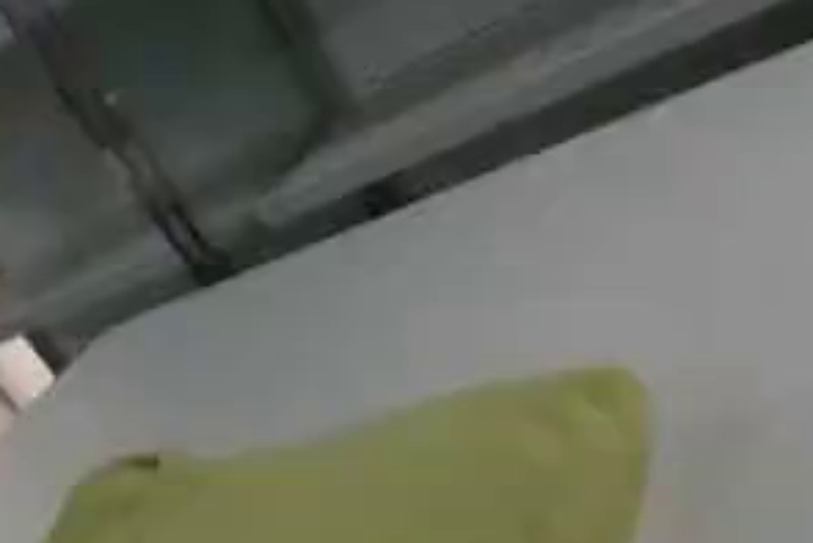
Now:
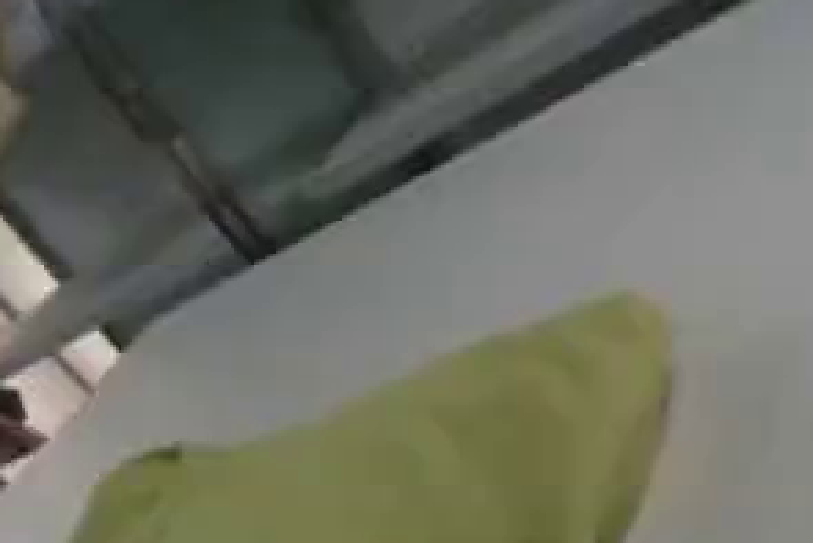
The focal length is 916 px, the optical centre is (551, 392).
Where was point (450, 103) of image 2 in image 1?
[412, 141]
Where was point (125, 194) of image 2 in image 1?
[66, 199]
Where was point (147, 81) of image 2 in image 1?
[108, 91]
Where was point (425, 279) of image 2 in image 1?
[396, 316]
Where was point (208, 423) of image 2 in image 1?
[164, 440]
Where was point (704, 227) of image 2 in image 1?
[676, 290]
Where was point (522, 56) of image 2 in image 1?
[487, 103]
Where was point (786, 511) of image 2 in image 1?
out of view
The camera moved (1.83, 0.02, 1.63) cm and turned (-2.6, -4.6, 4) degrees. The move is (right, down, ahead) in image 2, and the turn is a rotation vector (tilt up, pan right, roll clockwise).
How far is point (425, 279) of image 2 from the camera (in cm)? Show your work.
Match in image 1: (396, 316)
Lens distortion: small
Corrected for the turn = (396, 316) rotated by (2.6, 4.6, -4) degrees = (464, 283)
Disparity in x = 464 - 425 = 39 px
Pixels from centre = 464 - 551 = -87 px
Depth = (focal length * move right - pixels from centre * move ahead) / disparity = (916 * 1.83 - (-87) * 1.63) / 39 = (1676.28 - (-141.81)) / 39 = 1818.09 / 39 = 46.6 cm
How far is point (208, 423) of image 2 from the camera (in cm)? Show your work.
Match in image 1: (164, 440)
Lens distortion: small
Corrected for the turn = (164, 440) rotated by (2.6, 4.6, -4) degrees = (251, 421)
Disparity in x = 251 - 208 = 43 px
Pixels from centre = 251 - 551 = -300 px
Depth = (focal length * move right - pixels from centre * move ahead) / disparity = (916 * 1.83 - (-300) * 1.63) / 43 = (1676.28 - (-489)) / 43 = 2165.28 / 43 = 50.4 cm
